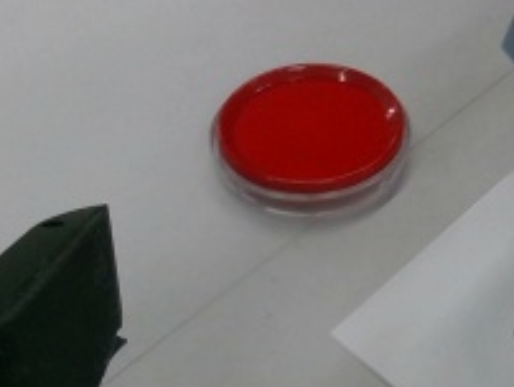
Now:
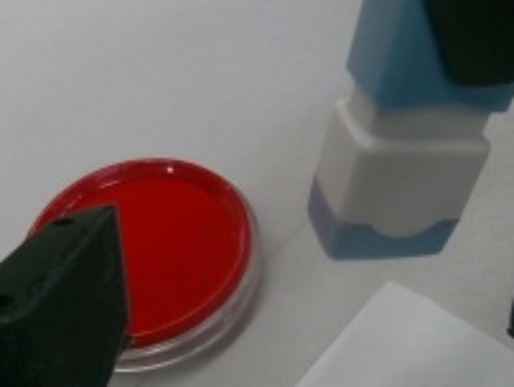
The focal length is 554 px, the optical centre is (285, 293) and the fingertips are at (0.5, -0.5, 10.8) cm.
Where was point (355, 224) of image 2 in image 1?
out of view
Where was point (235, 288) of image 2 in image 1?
[391, 160]
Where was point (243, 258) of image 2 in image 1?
[394, 143]
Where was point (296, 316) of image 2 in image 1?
[436, 191]
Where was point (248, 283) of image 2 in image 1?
[397, 162]
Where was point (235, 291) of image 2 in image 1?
[390, 163]
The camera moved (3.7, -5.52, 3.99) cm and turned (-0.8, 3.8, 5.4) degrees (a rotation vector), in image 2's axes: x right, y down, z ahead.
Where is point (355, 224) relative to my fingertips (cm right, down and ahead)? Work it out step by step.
Same point in image 1: out of view, so can't triangulate
Estimated depth ≈ 10.0 cm
Right of the camera = (x − centre x) × depth / focal length = (355 − 285) × 10.0 / 554 = 1.3 cm
Down from the camera = (y − centre y) × depth / focal length = (224 − 293) × 10.0 / 554 = -1.2 cm
From the fingertips = (right, down, depth) − fingertips = (1.3, -1.2, 10.0) − (0.5, -0.5, 10.8) = (0.8, -0.7, -0.8) cm
Would the fingertips close on that exact spot? yes
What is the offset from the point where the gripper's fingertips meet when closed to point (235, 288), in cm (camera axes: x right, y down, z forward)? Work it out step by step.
Same point in image 1: (391, 160)
Lens distortion: small
Without the rotation = (391, 160) rotated by (0.8, -3.8, -5.4) degrees = (340, 146)
Disparity in y = 146 − 288 = -142 px
Pixels from centre = 146 − 293 = -147 px
Depth = (focal length × move down − pixels from centre × move ahead) / disparity = (554 × (-5.52) − (-147) × 3.99) / (-142) = (-3058.08 − (-586.53)) / (-142) = -2471.55 / (-142) = 17.4 cm
Right of the camera = (x − centre x) × depth / focal length = (235 − 285) × 17.4 / 554 = -1.6 cm
Down from the camera = (y − centre y) × depth / focal length = (288 − 293) × 17.4 / 554 = -0.2 cm
From the fingertips = (right, down, depth) − fingertips = (-1.6, -0.2, 17.4) − (0.5, -0.5, 10.8) = (-2.1, 0.3, 6.6) cm
Would the fingertips close on that exact spot? no
